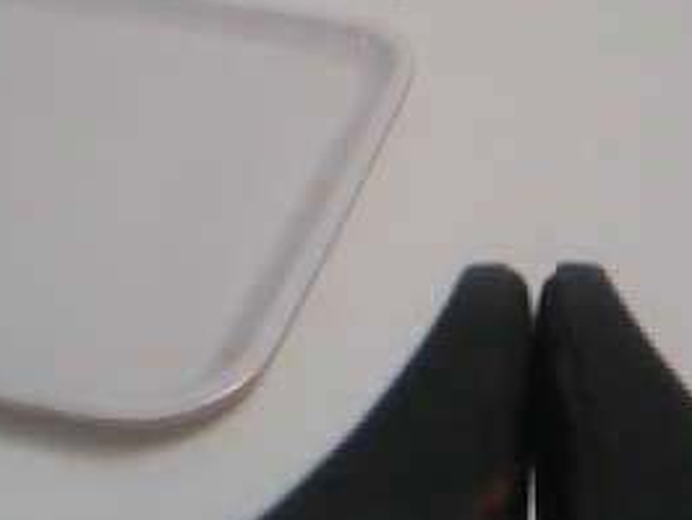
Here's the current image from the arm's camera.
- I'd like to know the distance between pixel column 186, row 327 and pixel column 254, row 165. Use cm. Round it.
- I get 7 centimetres.
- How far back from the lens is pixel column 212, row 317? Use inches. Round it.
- It's 15 inches away.
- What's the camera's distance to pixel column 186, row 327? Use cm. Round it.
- It's 37 centimetres away.
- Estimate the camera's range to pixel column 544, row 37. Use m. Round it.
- The depth is 0.48 metres.
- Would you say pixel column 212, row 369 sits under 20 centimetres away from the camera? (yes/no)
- no
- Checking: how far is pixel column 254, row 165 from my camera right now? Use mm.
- It's about 420 millimetres away.
